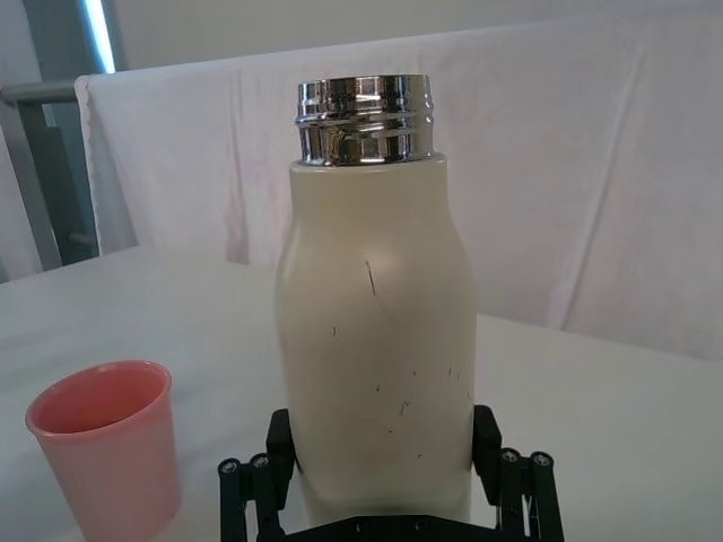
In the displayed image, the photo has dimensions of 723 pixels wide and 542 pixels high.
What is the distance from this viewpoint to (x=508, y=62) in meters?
0.47

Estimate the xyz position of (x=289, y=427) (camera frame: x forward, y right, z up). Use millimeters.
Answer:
(156, -27, -53)

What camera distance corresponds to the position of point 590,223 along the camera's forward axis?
0.47 metres

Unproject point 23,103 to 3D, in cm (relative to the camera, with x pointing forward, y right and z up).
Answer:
(101.7, -78.9, 40.3)

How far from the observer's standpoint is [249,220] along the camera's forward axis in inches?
28.96

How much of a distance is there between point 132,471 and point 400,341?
18.4cm

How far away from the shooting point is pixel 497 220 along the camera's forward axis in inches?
20.42

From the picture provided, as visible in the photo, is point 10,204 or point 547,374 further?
point 10,204

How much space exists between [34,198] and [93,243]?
163 millimetres

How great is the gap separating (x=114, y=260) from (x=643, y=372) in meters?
0.76

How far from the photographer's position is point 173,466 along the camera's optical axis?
0.26 m

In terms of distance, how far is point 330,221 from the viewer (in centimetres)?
11.8

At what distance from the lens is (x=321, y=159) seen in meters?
0.12

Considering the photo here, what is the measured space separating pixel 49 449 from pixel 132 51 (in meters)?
1.21

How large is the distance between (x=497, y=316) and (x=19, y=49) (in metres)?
1.20

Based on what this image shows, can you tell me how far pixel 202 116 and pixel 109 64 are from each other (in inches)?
26.84

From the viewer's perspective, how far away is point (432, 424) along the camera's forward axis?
136 millimetres

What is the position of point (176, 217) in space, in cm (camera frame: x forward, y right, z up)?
(82.9, -35.3, 11.4)

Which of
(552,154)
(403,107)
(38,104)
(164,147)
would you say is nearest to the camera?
(403,107)

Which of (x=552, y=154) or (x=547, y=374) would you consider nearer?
(x=547, y=374)

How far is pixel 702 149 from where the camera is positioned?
0.40 m

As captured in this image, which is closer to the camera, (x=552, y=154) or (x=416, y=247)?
(x=416, y=247)

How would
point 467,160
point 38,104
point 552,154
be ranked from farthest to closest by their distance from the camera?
1. point 38,104
2. point 467,160
3. point 552,154
